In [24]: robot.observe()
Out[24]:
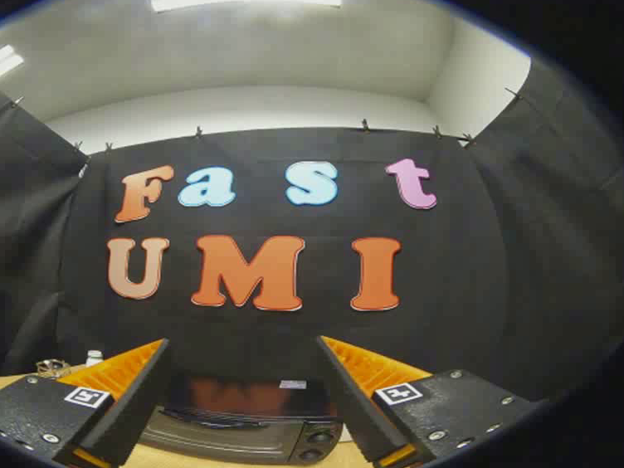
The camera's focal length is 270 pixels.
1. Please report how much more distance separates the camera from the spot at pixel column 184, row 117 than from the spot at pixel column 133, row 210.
672 mm
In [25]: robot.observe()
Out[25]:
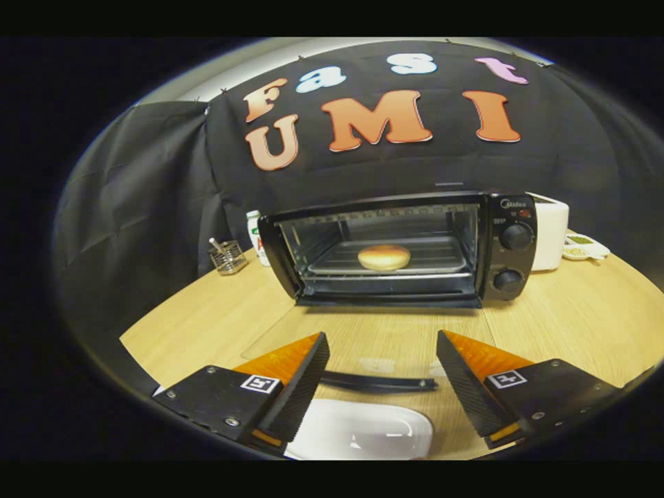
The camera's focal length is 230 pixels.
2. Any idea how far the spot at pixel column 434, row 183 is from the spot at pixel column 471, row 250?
538 mm
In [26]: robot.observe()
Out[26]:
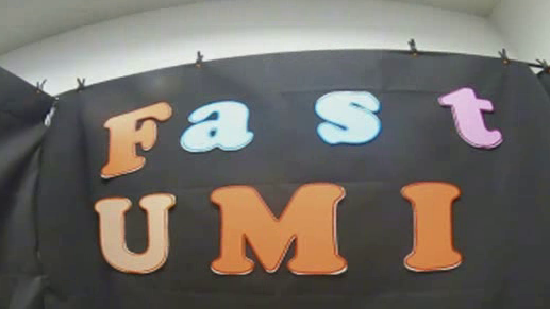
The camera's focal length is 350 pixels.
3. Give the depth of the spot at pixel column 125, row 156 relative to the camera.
1093 mm
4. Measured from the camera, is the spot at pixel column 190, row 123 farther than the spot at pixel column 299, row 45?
No
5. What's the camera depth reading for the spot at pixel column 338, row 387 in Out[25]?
200 mm
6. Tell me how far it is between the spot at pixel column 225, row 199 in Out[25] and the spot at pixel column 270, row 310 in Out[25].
924 mm
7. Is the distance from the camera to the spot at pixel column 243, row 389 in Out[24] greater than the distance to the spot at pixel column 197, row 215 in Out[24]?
No
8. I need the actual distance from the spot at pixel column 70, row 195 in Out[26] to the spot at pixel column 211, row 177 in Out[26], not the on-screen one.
527 mm
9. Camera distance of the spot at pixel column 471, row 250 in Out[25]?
247 mm
